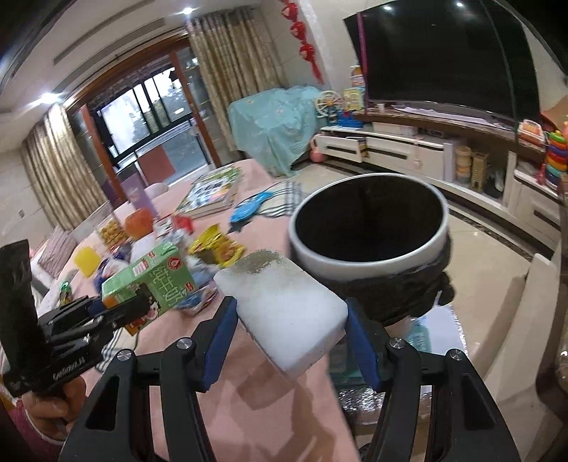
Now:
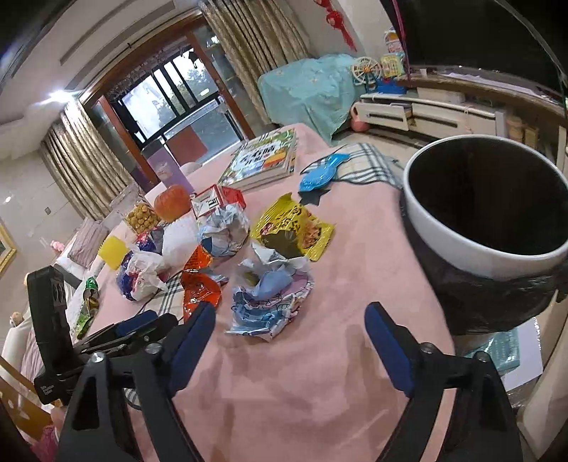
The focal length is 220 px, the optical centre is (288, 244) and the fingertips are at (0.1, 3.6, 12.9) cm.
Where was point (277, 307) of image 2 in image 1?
[196, 294]
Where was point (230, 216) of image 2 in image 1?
[178, 238]
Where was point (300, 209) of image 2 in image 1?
[220, 235]
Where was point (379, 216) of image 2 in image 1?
[276, 241]
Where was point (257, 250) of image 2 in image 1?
[188, 259]
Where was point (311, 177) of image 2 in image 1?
[240, 211]
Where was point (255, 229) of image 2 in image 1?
[192, 247]
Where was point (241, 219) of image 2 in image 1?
[186, 240]
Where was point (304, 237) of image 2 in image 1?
[221, 254]
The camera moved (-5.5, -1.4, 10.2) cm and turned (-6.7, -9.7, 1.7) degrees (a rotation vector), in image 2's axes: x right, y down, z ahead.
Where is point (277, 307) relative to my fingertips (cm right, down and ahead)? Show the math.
Same point in image 1: (196, 294)
Lens distortion: small
With the camera's turn undone = (196, 294) rotated by (6.7, 9.7, -1.7) degrees = (240, 268)
Parallax in y = 268 - 307 = -39 px
Pixels from centre = 268 - 244 = 24 px
Depth = (focal length * move down - pixels from centre * move ahead) / parallax = (220 * (-1.4) - 24 * 10.2) / (-39) = (-308 - 244.8) / (-39) = -552.8 / (-39) = 14.2 cm
Right of the camera: about -0.8 cm
Down from the camera: about 4.2 cm
Offset = (right, down, depth) - fingertips = (-0.8, 4.2, 14.2) - (0.1, 3.6, 12.9) = (-0.9, 0.6, 1.3) cm
Between the fingers? maybe
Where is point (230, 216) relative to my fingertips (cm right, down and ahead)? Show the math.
Same point in image 1: (178, 238)
Lens distortion: too large to triangulate
Depth: about 23.2 cm
Right of the camera: about -6.3 cm
Down from the camera: about -3.0 cm
Offset = (right, down, depth) - fingertips = (-6.3, -3.0, 23.2) - (0.1, 3.6, 12.9) = (-6.4, -6.6, 10.3) cm
Between the fingers? no
